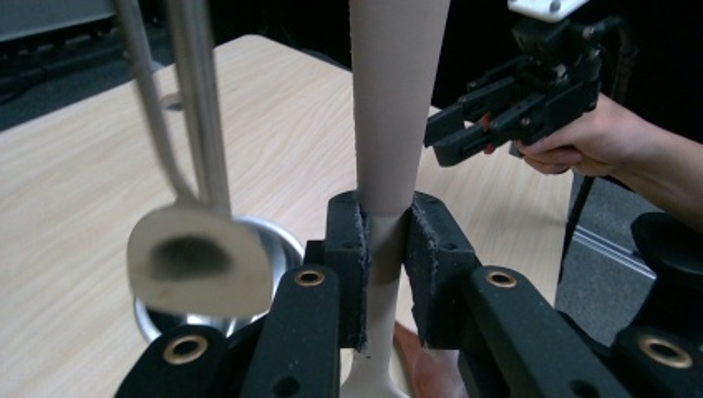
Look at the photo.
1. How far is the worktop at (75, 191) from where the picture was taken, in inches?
14.2 inches
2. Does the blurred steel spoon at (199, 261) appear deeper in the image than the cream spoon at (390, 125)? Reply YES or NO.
YES
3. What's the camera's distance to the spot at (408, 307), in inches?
12.9 inches
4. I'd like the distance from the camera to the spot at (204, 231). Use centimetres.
18.2 centimetres
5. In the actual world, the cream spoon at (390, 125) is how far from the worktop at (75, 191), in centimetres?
40.4 centimetres
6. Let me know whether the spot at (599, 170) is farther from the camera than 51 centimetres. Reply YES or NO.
NO
